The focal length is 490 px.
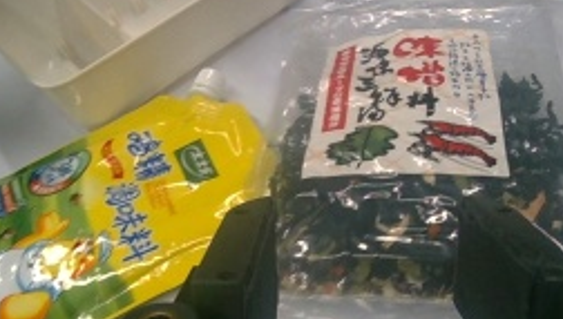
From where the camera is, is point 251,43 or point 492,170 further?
point 251,43

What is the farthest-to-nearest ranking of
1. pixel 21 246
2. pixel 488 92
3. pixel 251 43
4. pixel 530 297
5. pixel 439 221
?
pixel 251 43 → pixel 21 246 → pixel 488 92 → pixel 439 221 → pixel 530 297

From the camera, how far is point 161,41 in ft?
1.147

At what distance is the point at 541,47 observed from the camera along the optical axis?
28.1cm

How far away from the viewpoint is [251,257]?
8.0 centimetres

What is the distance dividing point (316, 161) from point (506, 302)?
7.07 inches

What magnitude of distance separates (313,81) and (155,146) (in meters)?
0.110

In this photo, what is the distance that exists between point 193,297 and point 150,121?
0.280m

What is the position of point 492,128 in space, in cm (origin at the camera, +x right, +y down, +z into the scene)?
(10.7, -1.6, 24.0)

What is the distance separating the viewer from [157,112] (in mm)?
343

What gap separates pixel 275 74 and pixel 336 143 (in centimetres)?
12.1

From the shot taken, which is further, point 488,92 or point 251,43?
point 251,43

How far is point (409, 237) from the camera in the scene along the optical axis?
8.29 inches

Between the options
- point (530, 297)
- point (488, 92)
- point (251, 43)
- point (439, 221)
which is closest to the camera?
point (530, 297)

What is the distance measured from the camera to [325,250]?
0.727 ft

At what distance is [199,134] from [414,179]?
149 millimetres

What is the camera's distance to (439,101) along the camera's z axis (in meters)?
0.259

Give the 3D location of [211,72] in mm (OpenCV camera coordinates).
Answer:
(-47, -58, 341)

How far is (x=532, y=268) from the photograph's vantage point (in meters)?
0.068

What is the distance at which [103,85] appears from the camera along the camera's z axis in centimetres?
34.1

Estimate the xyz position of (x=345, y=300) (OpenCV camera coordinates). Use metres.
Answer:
(0.031, 0.069, 0.231)
